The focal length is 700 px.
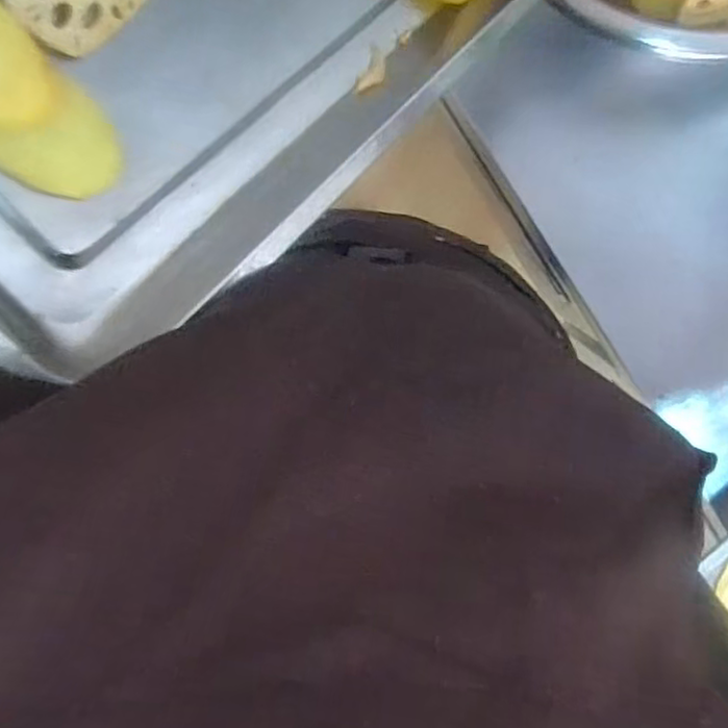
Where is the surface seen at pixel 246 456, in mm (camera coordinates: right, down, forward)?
(-38, 30, 237)

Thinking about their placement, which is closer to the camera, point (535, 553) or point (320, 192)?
point (535, 553)

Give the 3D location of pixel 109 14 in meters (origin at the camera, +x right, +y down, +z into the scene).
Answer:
(-0.114, -0.158, 0.311)

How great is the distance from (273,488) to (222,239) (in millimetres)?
161

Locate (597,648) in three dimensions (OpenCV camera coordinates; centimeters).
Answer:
(6.7, 8.1, 20.5)

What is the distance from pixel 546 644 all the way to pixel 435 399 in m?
0.103

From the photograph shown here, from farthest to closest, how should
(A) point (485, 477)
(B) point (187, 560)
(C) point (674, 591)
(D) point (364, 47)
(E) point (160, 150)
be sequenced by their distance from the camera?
(D) point (364, 47)
(E) point (160, 150)
(A) point (485, 477)
(C) point (674, 591)
(B) point (187, 560)

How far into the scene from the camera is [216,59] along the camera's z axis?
34.8cm

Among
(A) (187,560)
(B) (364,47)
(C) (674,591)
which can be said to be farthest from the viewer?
(B) (364,47)

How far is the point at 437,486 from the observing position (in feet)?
0.813

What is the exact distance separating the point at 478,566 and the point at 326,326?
0.392ft

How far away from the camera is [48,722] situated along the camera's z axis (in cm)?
16.8

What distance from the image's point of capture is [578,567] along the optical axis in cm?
22.8

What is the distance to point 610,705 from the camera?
190mm

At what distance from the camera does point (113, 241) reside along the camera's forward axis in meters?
0.342

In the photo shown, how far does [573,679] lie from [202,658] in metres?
0.098

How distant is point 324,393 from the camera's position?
26.9 centimetres

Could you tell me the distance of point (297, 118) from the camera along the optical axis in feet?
1.247

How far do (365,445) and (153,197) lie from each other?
17.9cm

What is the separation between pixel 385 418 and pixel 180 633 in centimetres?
10.8

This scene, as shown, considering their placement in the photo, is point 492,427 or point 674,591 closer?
point 674,591

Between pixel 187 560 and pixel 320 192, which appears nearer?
pixel 187 560

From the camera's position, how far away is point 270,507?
223mm
